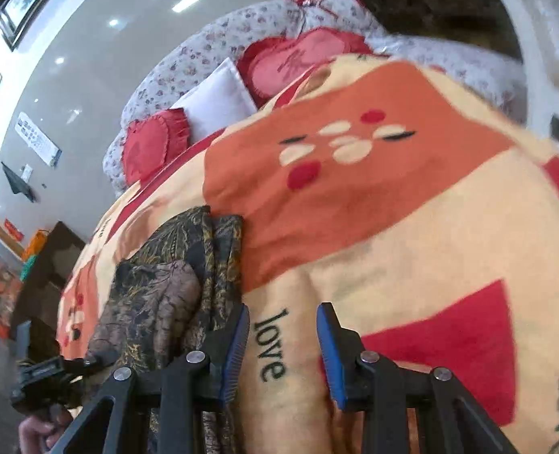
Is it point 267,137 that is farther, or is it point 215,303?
point 267,137

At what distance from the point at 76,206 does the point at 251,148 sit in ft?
5.933

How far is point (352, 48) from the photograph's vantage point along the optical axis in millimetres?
571

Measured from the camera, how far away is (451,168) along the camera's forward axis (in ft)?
0.525

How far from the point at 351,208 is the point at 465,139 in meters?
0.132

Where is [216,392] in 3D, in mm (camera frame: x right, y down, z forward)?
(-18, 47, 58)

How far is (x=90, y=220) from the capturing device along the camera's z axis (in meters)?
1.472

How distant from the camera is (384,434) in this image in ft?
0.134

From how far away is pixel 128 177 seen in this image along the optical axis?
83.3 cm

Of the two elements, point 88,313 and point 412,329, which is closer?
point 412,329

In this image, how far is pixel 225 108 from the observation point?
0.718 metres

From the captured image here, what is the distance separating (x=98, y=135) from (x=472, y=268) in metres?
1.627

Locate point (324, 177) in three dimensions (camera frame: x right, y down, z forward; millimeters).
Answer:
(41, -46, 221)

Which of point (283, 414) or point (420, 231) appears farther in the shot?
point (420, 231)

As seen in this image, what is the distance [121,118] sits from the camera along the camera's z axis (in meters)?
0.878

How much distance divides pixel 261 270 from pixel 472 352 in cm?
18.2

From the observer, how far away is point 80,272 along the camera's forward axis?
0.462 m
